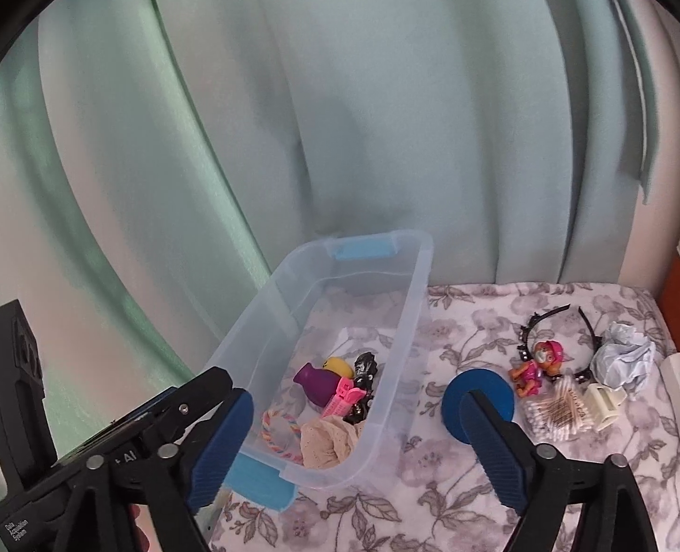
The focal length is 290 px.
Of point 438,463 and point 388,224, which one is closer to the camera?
point 438,463

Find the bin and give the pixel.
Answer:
(395, 355)

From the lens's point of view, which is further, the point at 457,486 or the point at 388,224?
the point at 388,224

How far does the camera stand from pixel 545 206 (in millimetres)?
296

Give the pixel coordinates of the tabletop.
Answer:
(442, 519)

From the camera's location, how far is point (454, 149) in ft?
1.063

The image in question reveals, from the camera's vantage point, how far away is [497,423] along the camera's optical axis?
7.2 centimetres

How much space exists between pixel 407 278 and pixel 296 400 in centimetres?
24.4

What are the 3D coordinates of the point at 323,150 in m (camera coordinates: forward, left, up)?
(0.358, 0.023, 0.167)

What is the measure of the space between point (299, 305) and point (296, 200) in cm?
16.0

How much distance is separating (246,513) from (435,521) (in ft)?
0.799

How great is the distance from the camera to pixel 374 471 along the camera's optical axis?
204mm

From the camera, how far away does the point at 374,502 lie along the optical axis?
246 mm

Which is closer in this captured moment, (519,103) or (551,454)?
(551,454)

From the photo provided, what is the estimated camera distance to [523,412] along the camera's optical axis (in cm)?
25.8

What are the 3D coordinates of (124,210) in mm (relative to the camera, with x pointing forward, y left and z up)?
(265, 252, 85)

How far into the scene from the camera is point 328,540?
0.719 feet

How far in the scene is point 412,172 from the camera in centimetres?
34.5

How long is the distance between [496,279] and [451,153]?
0.709 feet
